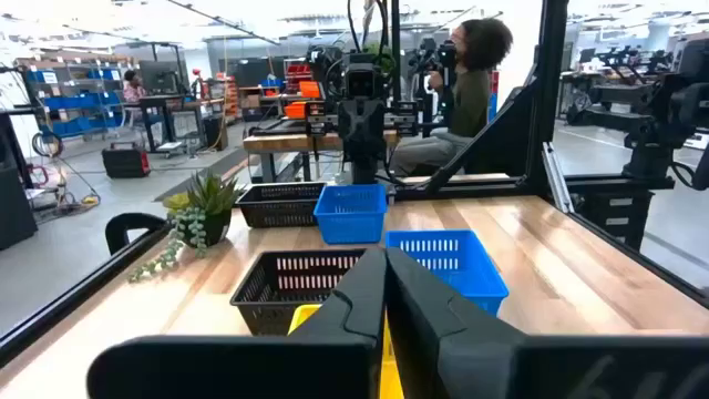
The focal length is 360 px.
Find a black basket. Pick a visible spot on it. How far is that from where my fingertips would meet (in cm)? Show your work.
Where the fingertips would meet: pixel (390, 265), depth ≈ 11.0 cm
Black basket: pixel (277, 205), depth ≈ 63.8 cm
Ahead = object depth − fingertip depth = 63.8 − 11.0 = 52.8 cm
Right of the fingertips ≈ -15.2 cm
Down from the fingertips ≈ -1.3 cm
Distance = √(ahead² + right² + down²) = √(52.8² + (-15.2)² + (-1.3)²) = 55.0 cm
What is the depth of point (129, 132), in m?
4.495
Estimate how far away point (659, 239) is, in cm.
223.0
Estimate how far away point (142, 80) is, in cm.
410.4
